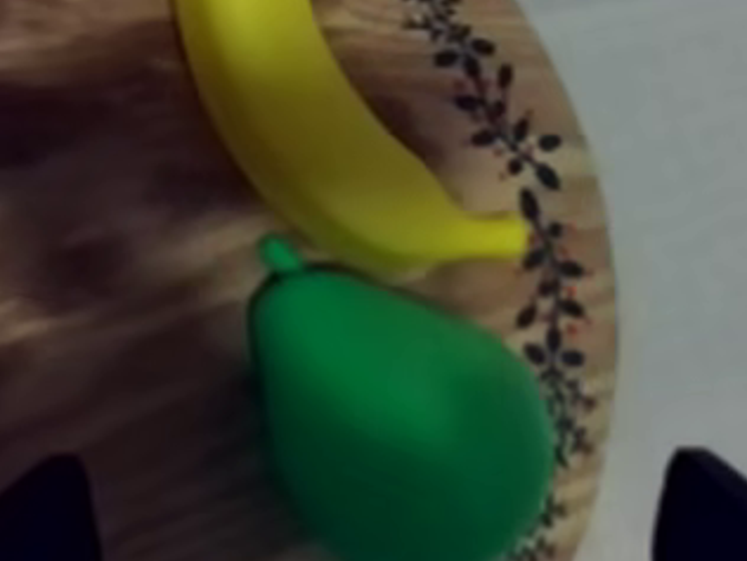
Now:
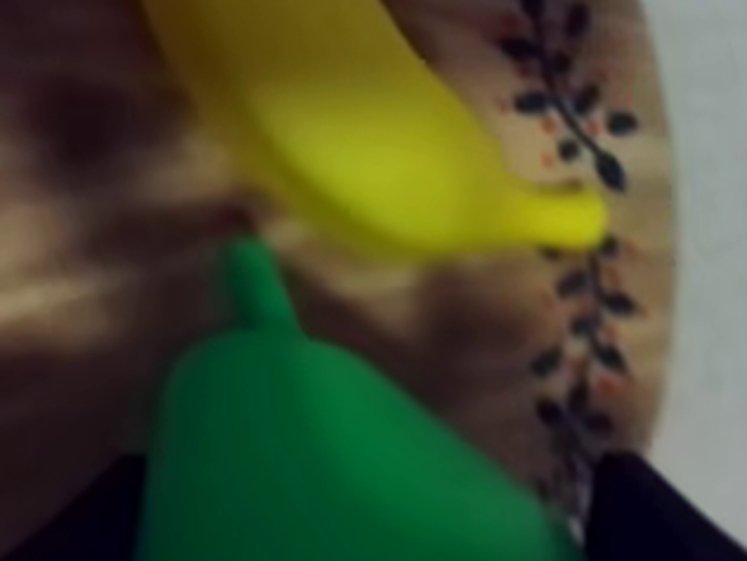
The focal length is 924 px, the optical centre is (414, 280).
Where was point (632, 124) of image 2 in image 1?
[557, 141]
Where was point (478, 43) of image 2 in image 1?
[439, 104]
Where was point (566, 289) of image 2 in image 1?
[530, 264]
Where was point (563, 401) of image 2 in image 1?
[543, 343]
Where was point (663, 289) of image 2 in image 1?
[604, 258]
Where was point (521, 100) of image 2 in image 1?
[476, 137]
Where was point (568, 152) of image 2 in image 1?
[515, 168]
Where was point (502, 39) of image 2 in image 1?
[455, 98]
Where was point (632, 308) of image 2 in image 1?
[581, 272]
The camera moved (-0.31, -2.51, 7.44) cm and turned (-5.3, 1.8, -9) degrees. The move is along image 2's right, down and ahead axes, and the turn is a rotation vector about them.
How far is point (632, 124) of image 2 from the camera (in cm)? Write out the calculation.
Match in image 1: (557, 141)
Lens distortion: small
Without the rotation = (557, 141) rotated by (5.3, -1.8, 9) degrees = (557, 76)
Parallax in x = 557 - 632 = -75 px
Pixels from centre = 557 - 414 = 143 px
Depth = (focal length * move right - pixels from centre * move ahead) / parallax = (924 * (-0.31) - 143 * 7.44) / (-75) = (-286.44 - 1063.92) / (-75) = -1350.36 / (-75) = 18.0 cm
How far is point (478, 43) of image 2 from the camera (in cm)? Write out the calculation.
Match in image 1: (439, 104)
Lens distortion: small
Without the rotation = (439, 104) rotated by (5.3, -1.8, 9) degrees = (445, 18)
Parallax in x = 445 - 478 = -33 px
Pixels from centre = 445 - 414 = 31 px
Depth = (focal length * move right - pixels from centre * move ahead) / parallax = (924 * (-0.31) - 31 * 7.44) / (-33) = (-286.44 - 230.64) / (-33) = -517.08 / (-33) = 15.7 cm
